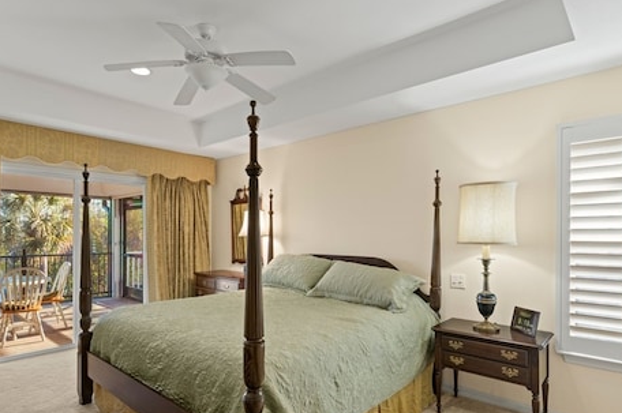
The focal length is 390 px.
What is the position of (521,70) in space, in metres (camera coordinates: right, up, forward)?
(1.38, 0.89, 2.77)

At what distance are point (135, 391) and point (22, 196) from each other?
2.95 meters

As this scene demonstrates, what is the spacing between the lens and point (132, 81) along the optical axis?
11.4ft

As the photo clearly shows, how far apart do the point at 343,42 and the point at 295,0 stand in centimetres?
64

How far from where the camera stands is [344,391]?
2017 mm

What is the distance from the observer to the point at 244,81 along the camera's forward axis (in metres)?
2.60

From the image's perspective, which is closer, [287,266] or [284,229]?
[287,266]

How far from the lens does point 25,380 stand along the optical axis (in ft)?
10.3

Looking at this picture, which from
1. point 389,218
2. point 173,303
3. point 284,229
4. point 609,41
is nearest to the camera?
point 609,41

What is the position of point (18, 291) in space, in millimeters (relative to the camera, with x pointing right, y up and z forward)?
(-3071, -889, 3771)

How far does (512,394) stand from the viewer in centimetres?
291

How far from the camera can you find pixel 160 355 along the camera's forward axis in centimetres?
206

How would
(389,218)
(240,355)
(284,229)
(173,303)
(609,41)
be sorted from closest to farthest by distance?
1. (240,355)
2. (609,41)
3. (173,303)
4. (389,218)
5. (284,229)

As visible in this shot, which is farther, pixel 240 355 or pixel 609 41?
pixel 609 41

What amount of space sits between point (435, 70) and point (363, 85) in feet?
1.96

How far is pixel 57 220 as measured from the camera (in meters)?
4.18

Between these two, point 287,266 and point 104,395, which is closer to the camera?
point 104,395

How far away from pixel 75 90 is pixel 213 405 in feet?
11.0

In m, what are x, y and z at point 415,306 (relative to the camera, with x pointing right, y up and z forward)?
(0.81, -0.79, 3.06)

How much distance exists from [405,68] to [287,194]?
2.06 meters

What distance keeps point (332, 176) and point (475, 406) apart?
8.05 ft

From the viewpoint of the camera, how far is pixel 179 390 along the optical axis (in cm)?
188

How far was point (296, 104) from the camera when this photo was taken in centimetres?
374
